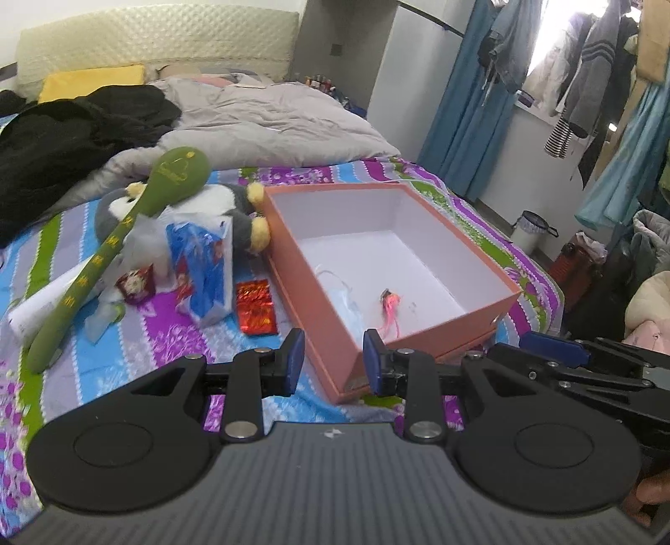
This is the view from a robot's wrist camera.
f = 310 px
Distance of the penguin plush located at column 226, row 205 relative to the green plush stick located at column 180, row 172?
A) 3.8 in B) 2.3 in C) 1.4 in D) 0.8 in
A
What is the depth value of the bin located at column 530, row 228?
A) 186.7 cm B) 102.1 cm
A
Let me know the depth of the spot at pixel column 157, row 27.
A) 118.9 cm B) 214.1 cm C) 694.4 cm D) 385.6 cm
A
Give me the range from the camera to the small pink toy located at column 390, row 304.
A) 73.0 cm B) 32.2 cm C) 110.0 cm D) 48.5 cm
D
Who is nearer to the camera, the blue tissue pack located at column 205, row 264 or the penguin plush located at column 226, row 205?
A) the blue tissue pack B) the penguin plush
A
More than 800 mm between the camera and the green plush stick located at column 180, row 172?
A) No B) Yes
A
